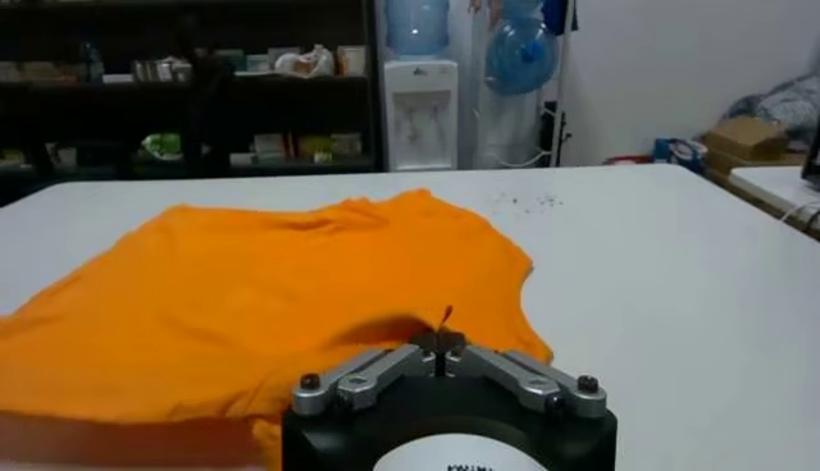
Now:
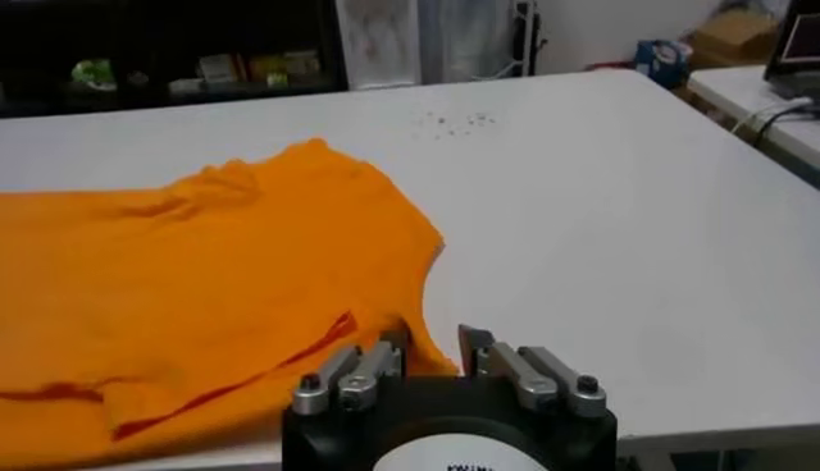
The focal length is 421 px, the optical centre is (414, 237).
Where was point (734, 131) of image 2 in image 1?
[784, 221]
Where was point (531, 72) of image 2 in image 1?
[557, 161]
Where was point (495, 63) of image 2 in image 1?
[523, 152]
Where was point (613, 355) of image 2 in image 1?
[727, 405]
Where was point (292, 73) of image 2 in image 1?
[337, 152]
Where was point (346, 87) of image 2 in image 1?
[386, 167]
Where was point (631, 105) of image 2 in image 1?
[683, 194]
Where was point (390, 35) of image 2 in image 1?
[431, 124]
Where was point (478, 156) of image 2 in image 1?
[557, 232]
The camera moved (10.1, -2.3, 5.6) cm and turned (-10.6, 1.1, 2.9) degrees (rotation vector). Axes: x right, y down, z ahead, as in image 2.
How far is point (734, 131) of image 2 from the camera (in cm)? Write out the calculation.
In image 1: (784, 221)
Lens distortion: small
Corrected for the turn = (784, 221) rotated by (10.6, -1.1, -2.9) degrees = (777, 124)
Shift in x = 777 - 734 = 43 px
Pixels from centre = 777 - 414 = 363 px
Depth = (focal length * move right - pixels from centre * move ahead) / shift = (421 * 10.1 - 363 * 5.6) / 43 = (4252.1 - 2032.8) / 43 = 2219.3 / 43 = 51.6 cm
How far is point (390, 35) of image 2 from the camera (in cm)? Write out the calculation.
In image 1: (431, 124)
Lens distortion: small
Corrected for the turn = (431, 124) rotated by (10.6, -1.1, -2.9) degrees = (416, 35)
Shift in x = 416 - 390 = 26 px
Pixels from centre = 416 - 414 = 2 px
Depth = (focal length * move right - pixels from centre * move ahead) / shift = (421 * 10.1 - 2 * 5.6) / 26 = (4252.1 - 11.2) / 26 = 4240.9 / 26 = 163.1 cm
